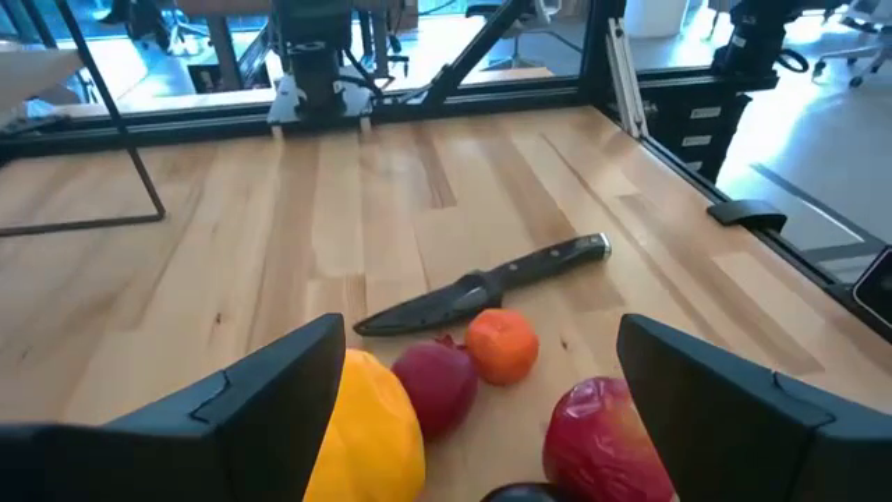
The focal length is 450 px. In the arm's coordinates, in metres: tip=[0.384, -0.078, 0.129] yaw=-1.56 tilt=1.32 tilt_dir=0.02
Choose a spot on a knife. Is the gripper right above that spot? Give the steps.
Knife: at (481, 287)
Where the gripper would land: below the image
Gap right in the image ≈ 0.007 m
Gap up in the image ≈ 0.161 m
Image right, in the arm's axes = (cos(yaw), sin(yaw)) = (cos(-1.56), sin(-1.56)) = (0.011, -1.000)
Image up, in the arm's axes = (-sin(yaw), cos(yaw)) = (1.000, 0.011)
Move = gap right × image right + gap up × image up = 0.007 × (0.011, -1.000) + 0.161 × (1.000, 0.011) = (0.161, -0.005) m
New position = tip + move = (0.384, -0.078) + (0.161, -0.005) = (0.545, -0.083) m
Distance to move = √(0.161² + (-0.005)²) = 0.161 m
Lined up (within 0.02 m)? 0.161 ≥ 0.02, so no
